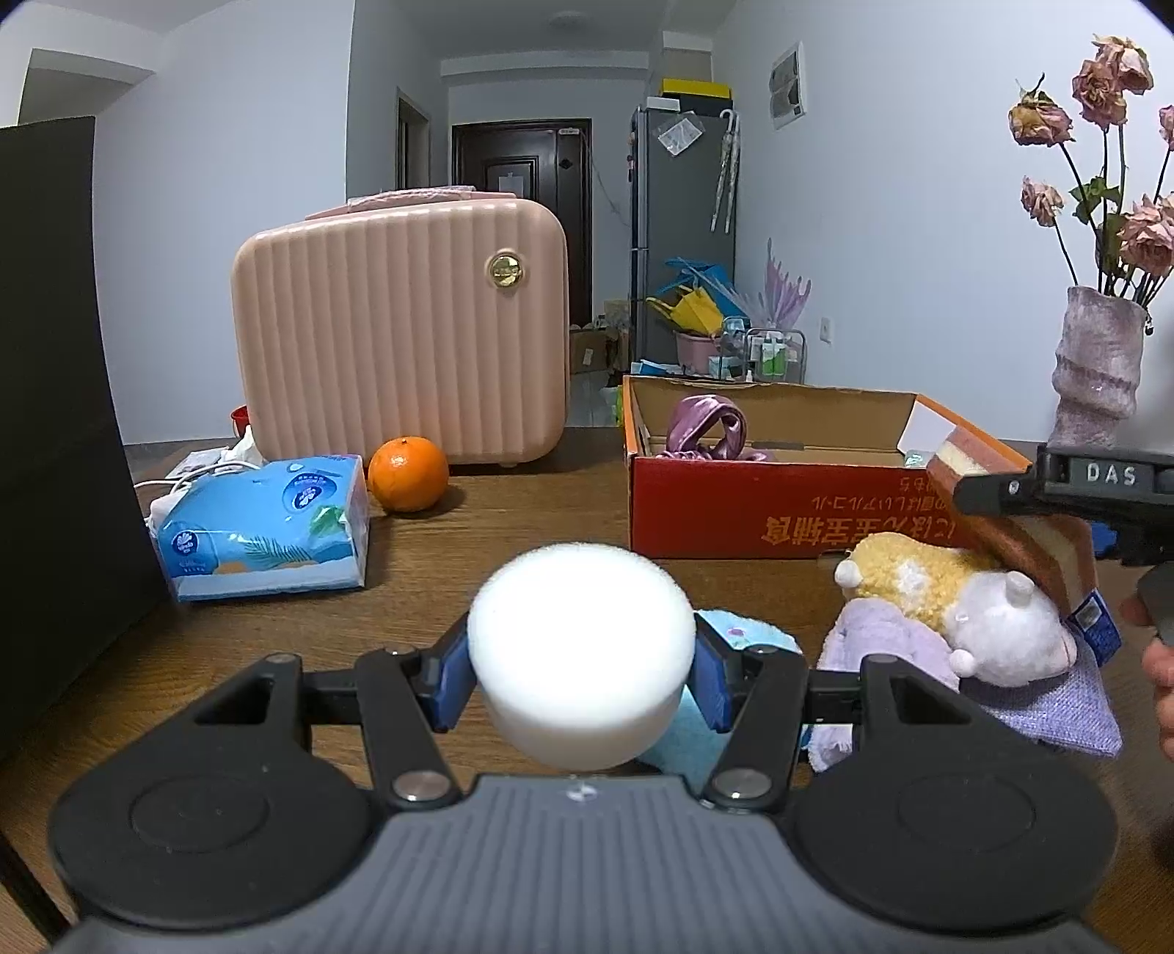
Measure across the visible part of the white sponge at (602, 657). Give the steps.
True span ≈ 4.8 cm
Endpoints: (470, 657), (692, 657)
Span in the image = 692 − 470 = 222 px
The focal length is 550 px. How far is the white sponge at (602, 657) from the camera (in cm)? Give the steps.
Distance from the camera = focal length × true span / span in the image = 550 × 4.8 / 222 = 11.9 cm
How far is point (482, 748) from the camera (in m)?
0.214
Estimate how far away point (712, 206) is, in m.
2.661
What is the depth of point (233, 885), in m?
0.035
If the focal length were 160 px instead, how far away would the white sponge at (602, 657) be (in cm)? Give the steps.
Distance from the camera = focal length × true span / span in the image = 160 × 4.8 / 222 = 3.5 cm
